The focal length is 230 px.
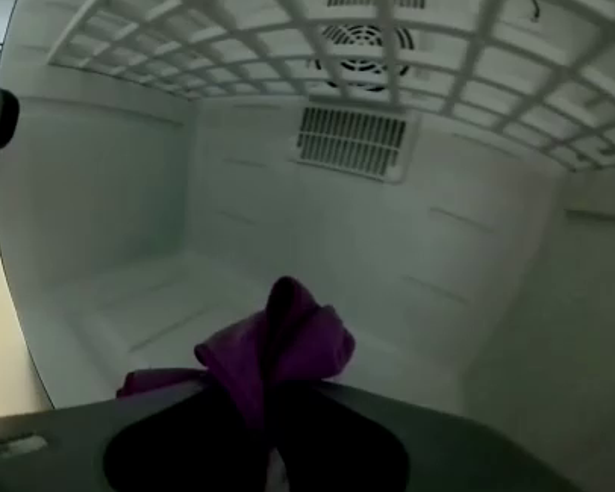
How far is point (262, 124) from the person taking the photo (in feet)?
0.689

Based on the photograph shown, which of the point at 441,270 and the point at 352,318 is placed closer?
the point at 441,270

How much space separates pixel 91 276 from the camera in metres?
0.161

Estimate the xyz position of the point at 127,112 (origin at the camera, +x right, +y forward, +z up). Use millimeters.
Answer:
(-157, 154, 127)

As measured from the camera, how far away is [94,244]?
15.8 cm

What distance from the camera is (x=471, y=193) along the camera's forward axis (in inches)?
6.19

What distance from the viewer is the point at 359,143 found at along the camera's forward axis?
18.4 centimetres

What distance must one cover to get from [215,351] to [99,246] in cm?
18.4

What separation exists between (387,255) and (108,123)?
265mm

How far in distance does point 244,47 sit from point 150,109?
0.129m

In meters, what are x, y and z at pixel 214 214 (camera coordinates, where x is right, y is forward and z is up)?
(-0.106, 0.248, 0.038)

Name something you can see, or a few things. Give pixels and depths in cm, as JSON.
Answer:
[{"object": "fridge", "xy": [231, 174], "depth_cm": 23.2}, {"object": "purple cloth", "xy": [279, 339], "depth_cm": 9.2}]

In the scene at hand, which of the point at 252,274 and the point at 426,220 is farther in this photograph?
the point at 252,274

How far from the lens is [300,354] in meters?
0.091

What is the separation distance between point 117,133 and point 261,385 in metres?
0.230

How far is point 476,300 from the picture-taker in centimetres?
16.4

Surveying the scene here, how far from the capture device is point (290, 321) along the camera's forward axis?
3.79 inches

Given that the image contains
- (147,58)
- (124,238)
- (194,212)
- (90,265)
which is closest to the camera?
(147,58)
